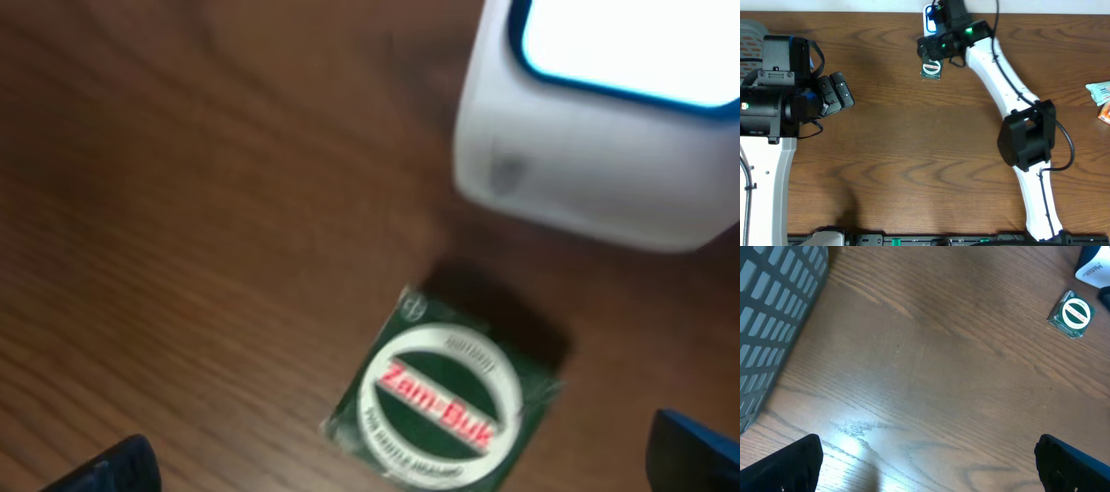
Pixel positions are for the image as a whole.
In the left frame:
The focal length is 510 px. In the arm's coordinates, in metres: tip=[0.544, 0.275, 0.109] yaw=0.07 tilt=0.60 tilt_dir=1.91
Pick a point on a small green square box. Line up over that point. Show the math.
Small green square box: pixel (449, 401)
Where the gripper would land: (433, 419)
Error right in the picture ≈ 0.005 m
Error up in the picture ≈ 0.007 m
Picture right, in the arm's axes = (cos(yaw), sin(yaw)) = (cos(0.07), sin(0.07)) = (0.998, 0.070)
Picture up, in the arm's axes = (-sin(yaw), cos(yaw)) = (-0.070, 0.998)
Move = error right × picture right + error up × picture up = 0.005 × (0.998, 0.070) + 0.007 × (-0.070, 0.998) = (0.005, 0.007) m
Goal = tip + move = (0.544, 0.275) + (0.005, 0.007) = (0.549, 0.282) m
Length of the move = √(0.005² + 0.007²) = 0.009 m
Lined up before moving (within 0.02 m)? 0.009 < 0.02, so yes
